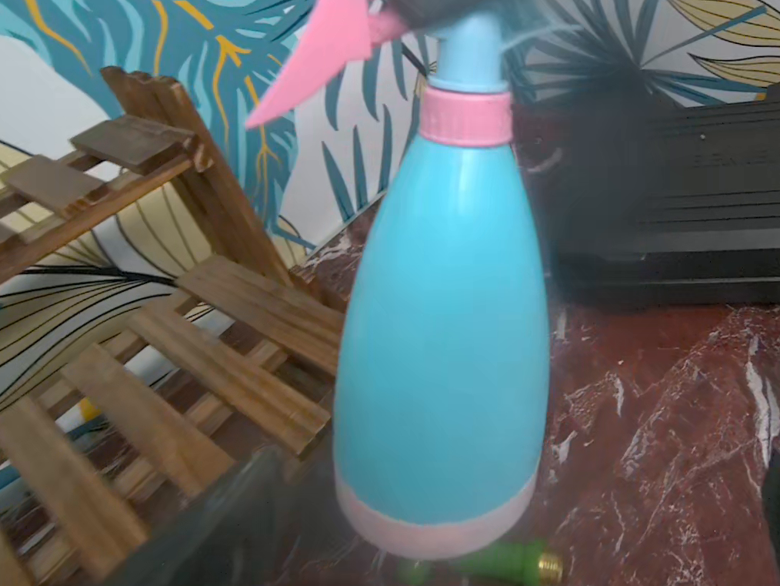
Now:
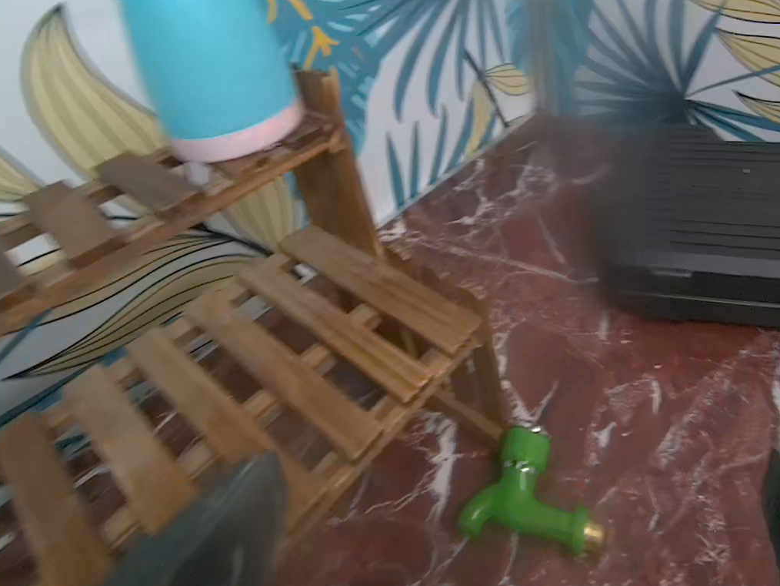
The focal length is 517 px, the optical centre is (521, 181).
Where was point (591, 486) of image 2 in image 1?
[550, 509]
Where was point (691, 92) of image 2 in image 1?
[646, 61]
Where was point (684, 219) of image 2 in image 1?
[637, 196]
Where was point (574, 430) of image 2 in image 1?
hidden
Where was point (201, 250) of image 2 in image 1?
[116, 295]
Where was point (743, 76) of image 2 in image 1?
[696, 37]
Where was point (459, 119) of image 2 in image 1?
[404, 120]
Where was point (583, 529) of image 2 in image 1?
[537, 564]
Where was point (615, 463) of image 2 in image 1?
[576, 480]
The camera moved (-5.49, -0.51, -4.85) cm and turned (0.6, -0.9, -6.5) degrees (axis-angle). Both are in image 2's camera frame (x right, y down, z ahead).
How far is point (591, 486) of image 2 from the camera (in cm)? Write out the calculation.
Same point in image 1: (550, 509)
Lens distortion: small, but non-square pixels can throw off triangulation
Depth ~ 41.5 cm
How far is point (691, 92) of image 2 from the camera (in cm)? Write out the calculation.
Same point in image 1: (646, 61)
Lens distortion: small, but non-square pixels can throw off triangulation
Depth ~ 82.6 cm
